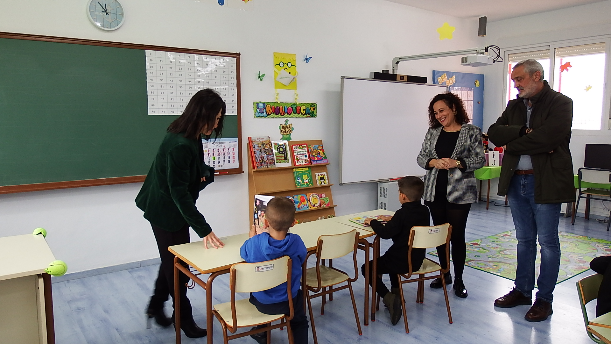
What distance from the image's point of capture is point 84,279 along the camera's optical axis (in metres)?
3.43

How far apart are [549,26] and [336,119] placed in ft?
11.7

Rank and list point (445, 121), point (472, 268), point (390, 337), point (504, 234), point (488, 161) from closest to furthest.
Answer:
point (390, 337), point (445, 121), point (472, 268), point (504, 234), point (488, 161)

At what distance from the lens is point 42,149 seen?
3172mm

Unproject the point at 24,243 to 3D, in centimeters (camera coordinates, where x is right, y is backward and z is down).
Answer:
(-132, -198, 33)

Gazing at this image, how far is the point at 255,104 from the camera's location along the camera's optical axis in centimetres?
424

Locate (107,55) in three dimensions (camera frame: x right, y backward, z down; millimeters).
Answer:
(-1579, -3357, -930)

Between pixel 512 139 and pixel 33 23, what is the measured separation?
344 centimetres

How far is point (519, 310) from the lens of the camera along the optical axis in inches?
112

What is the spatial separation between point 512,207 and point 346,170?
2.22 meters

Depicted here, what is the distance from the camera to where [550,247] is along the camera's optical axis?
2.65 m

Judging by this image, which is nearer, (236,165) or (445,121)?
(445,121)

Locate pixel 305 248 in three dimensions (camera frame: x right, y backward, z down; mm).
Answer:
(1, -2090, 380)

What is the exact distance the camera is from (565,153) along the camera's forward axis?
2.58 meters

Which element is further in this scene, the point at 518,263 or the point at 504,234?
the point at 504,234

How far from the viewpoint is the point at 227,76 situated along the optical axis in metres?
3.99

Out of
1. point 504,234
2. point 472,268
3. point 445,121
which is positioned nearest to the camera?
point 445,121

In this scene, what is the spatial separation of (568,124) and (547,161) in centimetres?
25

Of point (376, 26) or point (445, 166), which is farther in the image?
point (376, 26)

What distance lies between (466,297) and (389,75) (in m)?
2.82

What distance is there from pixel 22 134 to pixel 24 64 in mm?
501

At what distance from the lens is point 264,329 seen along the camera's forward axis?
6.67 feet

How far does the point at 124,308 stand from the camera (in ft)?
9.51
